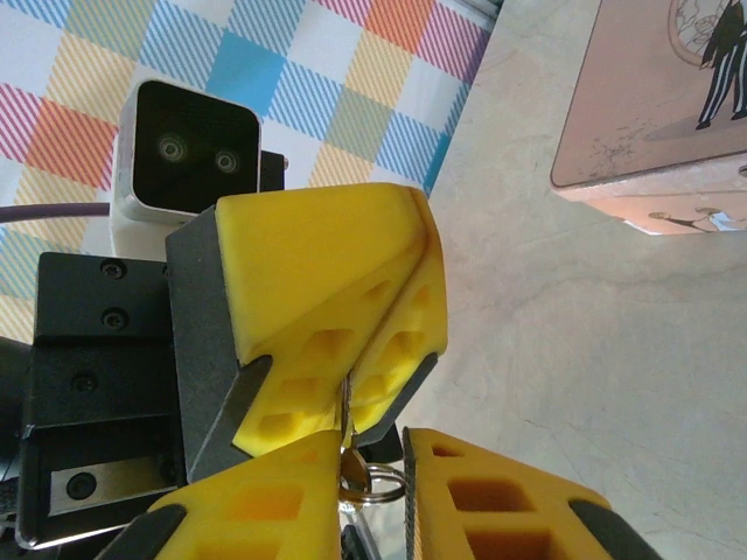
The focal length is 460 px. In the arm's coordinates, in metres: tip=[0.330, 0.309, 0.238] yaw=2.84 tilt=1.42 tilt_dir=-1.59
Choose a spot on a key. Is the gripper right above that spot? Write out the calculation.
Key: at (351, 470)
Going straight down, the gripper lands at: (375, 454)
Gap right in the picture ~ -0.005 m
Gap up in the picture ~ -0.003 m
Picture right, in the arm's axes = (cos(yaw), sin(yaw)) = (cos(2.84), sin(2.84)) = (-0.955, 0.297)
Picture up, in the arm's axes = (-sin(yaw), cos(yaw)) = (-0.297, -0.955)
Move = gap right * picture right + gap up * picture up = -0.005 * (-0.955, 0.297) + (-0.003) * (-0.297, -0.955) = (0.006, 0.001) m
Goal = tip + move = (0.330, 0.309) + (0.006, 0.001) = (0.336, 0.310) m
Distance to move = sqrt(0.006**2 + 0.001**2) = 0.006 m
Lined up (within 0.02 m)? 0.006 < 0.02, so yes
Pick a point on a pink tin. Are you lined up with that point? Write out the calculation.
Pink tin: at (654, 105)
Going straight down, the gripper lands at: (375, 454)
Gap right in the picture ~ 0.060 m
Gap up in the picture ~ 0.187 m
Picture right, in the arm's axes = (cos(yaw), sin(yaw)) = (cos(2.84), sin(2.84)) = (-0.955, 0.297)
Picture up, in the arm's axes = (-sin(yaw), cos(yaw)) = (-0.297, -0.955)
Move = gap right * picture right + gap up * picture up = 0.060 * (-0.955, 0.297) + 0.187 * (-0.297, -0.955) = (-0.113, -0.161) m
Goal = tip + move = (0.330, 0.309) + (-0.113, -0.161) = (0.217, 0.148) m
Distance to move = sqrt((-0.113)**2 + (-0.161)**2) = 0.197 m
Lined up (within 0.02 m)? 0.197 >= 0.02, so no
